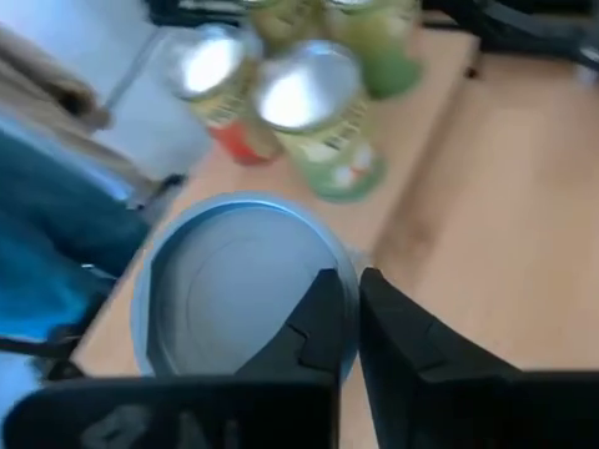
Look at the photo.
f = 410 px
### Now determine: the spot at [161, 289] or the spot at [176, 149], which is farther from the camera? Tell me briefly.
It would be the spot at [176, 149].

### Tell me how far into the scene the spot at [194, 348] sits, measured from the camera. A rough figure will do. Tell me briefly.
0.12m or so.

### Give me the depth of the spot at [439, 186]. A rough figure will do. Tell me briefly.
Its depth is about 0.34m.

